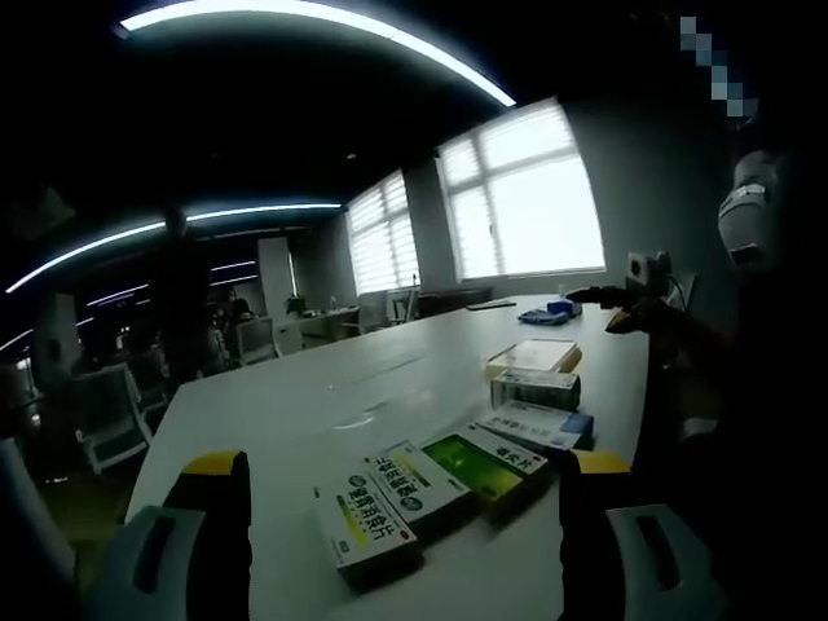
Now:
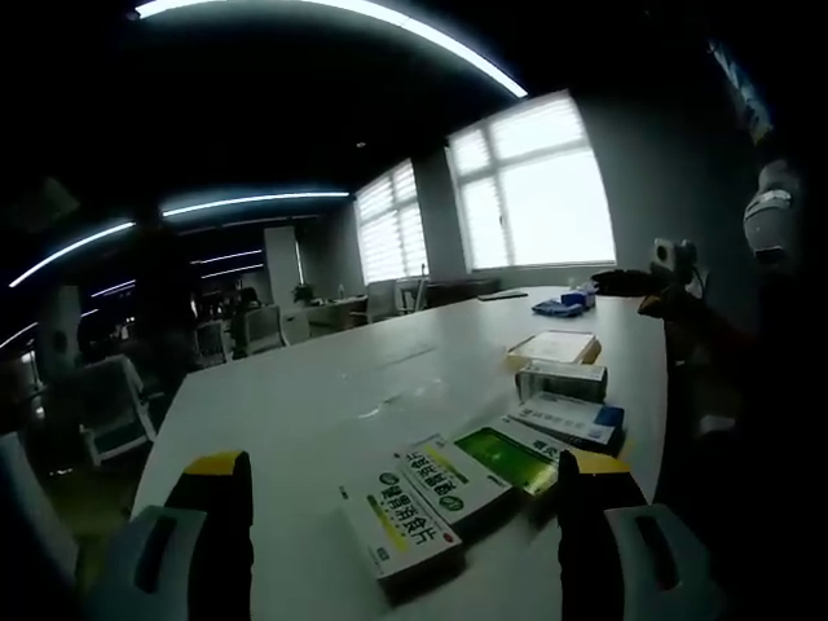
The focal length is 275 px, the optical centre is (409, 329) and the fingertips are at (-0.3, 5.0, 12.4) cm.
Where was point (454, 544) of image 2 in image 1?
[409, 540]
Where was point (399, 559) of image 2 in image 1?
[358, 552]
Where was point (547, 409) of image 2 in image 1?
[516, 417]
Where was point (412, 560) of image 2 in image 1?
[369, 553]
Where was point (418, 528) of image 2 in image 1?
[378, 525]
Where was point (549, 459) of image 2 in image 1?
[510, 466]
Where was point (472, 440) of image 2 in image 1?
[439, 446]
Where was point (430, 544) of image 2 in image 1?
[387, 539]
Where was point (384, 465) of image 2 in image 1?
[355, 468]
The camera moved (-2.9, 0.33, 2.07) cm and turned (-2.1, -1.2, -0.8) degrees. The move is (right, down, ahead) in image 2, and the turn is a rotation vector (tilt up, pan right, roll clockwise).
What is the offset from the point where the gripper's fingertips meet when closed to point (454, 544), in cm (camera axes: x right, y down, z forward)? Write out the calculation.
In image 1: (409, 540)
Lens distortion: too large to triangulate
Estimated depth ≈ 14.0 cm
Right of the camera ≈ 3.0 cm
Down from the camera ≈ 14.3 cm
Offset = (right, down, depth) - fingertips = (3.0, 14.3, 14.0) - (-0.3, 5.0, 12.4) = (3.3, 9.3, 1.6) cm
Between the fingers? no
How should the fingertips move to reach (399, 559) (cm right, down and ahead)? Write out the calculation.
In image 1: (358, 552)
Lens distortion: too large to triangulate
Estimated depth ≈ 13.2 cm
Right of the camera ≈ -0.7 cm
Down from the camera ≈ 15.0 cm
Offset = (right, down, depth) - fingertips = (-0.7, 15.0, 13.2) - (-0.3, 5.0, 12.4) = (-0.4, 10.0, 0.8) cm
Between the fingers? no
